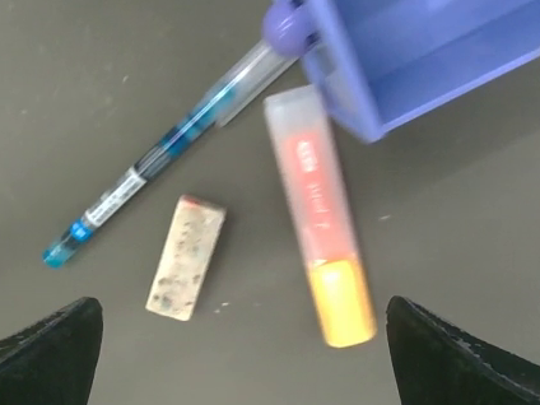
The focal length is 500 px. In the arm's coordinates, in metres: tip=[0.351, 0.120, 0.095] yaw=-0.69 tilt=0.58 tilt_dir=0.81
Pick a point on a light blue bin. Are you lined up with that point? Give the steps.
Light blue bin: pixel (422, 17)
Going straight down, the gripper lands at: (238, 236)
Offset right in the picture ≈ 0.073 m
Offset up in the picture ≈ 0.092 m
Picture right, in the arm's axes = (cos(yaw), sin(yaw)) = (cos(-0.69), sin(-0.69)) = (0.771, -0.637)
Picture up, in the arm's axes = (-sin(yaw), cos(yaw)) = (0.637, 0.771)
Move = offset right * picture right + offset up * picture up = 0.073 * (0.771, -0.637) + 0.092 * (0.637, 0.771) = (0.115, 0.024) m
Target = tip + move = (0.351, 0.120) + (0.115, 0.024) = (0.466, 0.144) m
Length of the move = sqrt(0.115^2 + 0.024^2) = 0.117 m
Lined up (within 0.02 m)? 0.117 >= 0.02, so no
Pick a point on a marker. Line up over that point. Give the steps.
Marker: pixel (260, 66)
Going straight down, the gripper lands at: (238, 236)
Offset right in the picture ≈ 0.008 m
Offset up in the picture ≈ 0.073 m
Picture right, in the arm's axes = (cos(yaw), sin(yaw)) = (cos(-0.69), sin(-0.69)) = (0.771, -0.637)
Picture up, in the arm's axes = (-sin(yaw), cos(yaw)) = (0.637, 0.771)
Move = offset right * picture right + offset up * picture up = 0.008 * (0.771, -0.637) + 0.073 * (0.637, 0.771) = (0.053, 0.051) m
Target = tip + move = (0.351, 0.120) + (0.053, 0.051) = (0.404, 0.171) m
Length of the move = sqrt(0.053^2 + 0.051^2) = 0.074 m
Lined up to begin with (within 0.02 m)? 0.074 >= 0.02, so no
